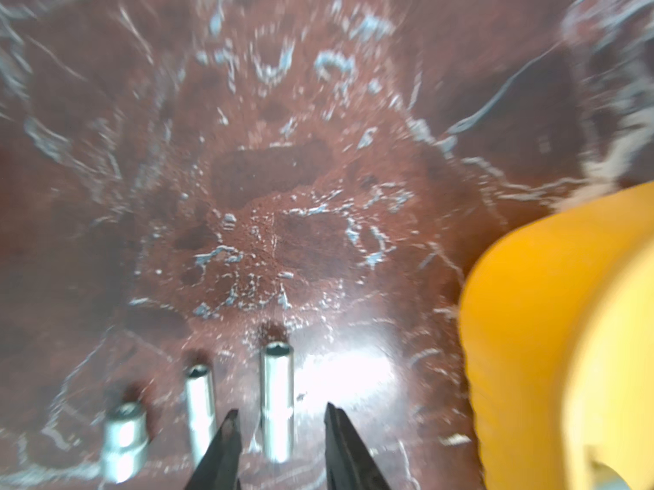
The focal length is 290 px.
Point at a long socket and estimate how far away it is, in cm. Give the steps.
Location: (277, 398)
Edges: (260, 400), (294, 400)
Size in the image = 294 - 260 = 34 px
Physical size ≈ 1.5 cm
Depth = focal length * physical size / size in the image = 290 * 1.5 / 34 = 12.8 cm
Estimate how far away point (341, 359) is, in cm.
14.2
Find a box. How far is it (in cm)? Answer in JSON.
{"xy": [543, 335], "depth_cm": 8.8}
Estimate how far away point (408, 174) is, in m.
0.130
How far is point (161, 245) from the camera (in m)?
0.125
